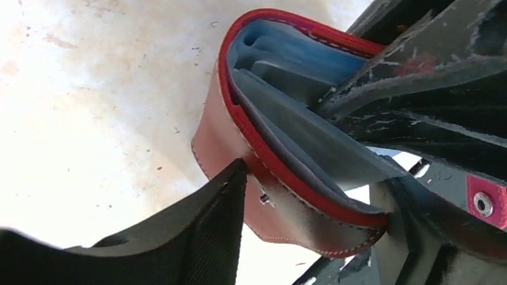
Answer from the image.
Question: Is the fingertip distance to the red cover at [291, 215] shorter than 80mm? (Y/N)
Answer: Y.

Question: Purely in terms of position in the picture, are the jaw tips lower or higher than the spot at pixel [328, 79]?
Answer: Lower.

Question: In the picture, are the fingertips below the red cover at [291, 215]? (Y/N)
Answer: N.

